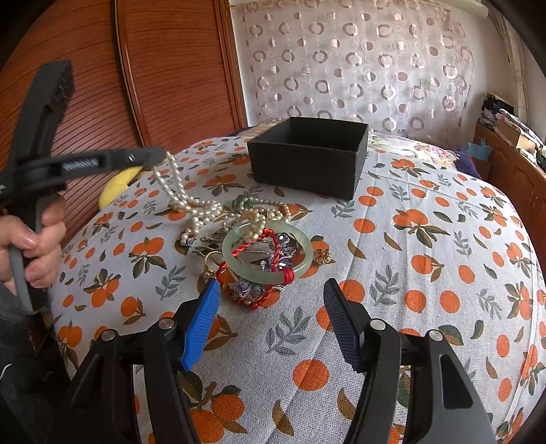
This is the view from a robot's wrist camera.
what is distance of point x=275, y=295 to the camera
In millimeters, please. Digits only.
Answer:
147
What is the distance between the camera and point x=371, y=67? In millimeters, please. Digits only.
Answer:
1300
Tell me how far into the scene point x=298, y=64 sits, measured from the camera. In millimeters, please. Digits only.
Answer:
1568
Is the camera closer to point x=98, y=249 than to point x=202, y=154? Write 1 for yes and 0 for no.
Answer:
1
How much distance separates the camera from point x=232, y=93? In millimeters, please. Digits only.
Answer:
1159
